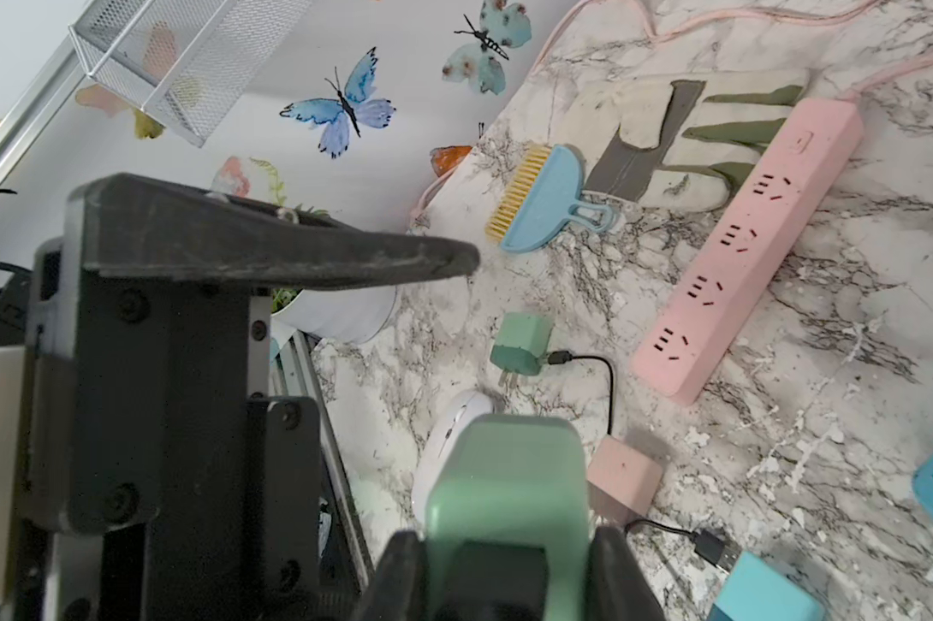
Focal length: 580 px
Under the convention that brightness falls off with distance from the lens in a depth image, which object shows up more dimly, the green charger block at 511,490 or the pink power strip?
The pink power strip
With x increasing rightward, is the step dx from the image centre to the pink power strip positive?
Yes
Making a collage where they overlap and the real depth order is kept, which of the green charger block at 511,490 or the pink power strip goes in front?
The green charger block
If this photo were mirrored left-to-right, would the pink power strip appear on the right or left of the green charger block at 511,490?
Left
